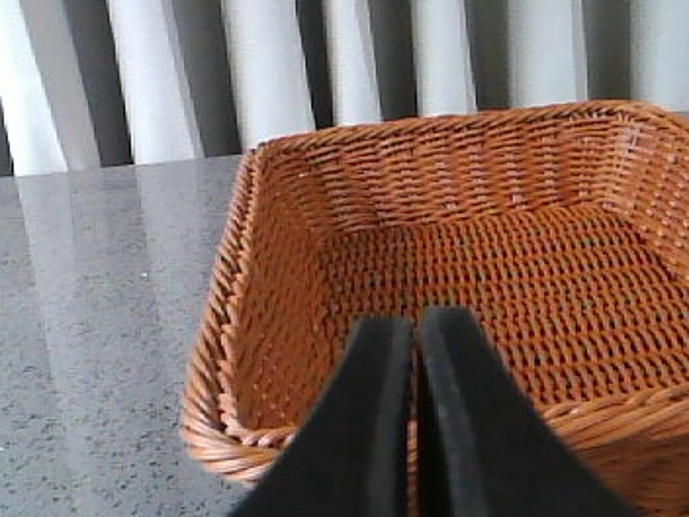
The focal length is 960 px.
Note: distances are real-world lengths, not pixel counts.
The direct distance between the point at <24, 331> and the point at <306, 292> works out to 15 centimeters.
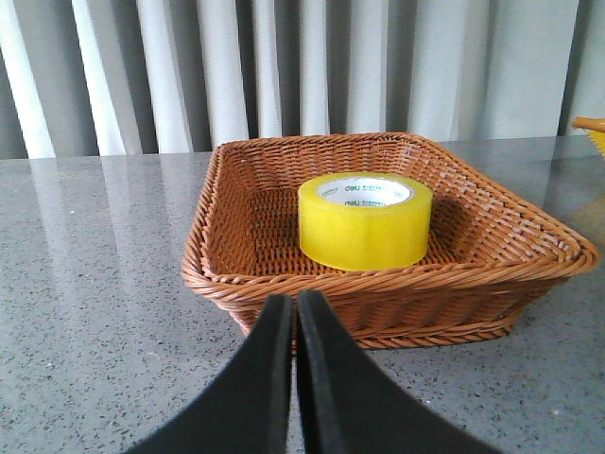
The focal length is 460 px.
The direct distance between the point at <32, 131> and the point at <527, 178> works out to 72 centimeters.
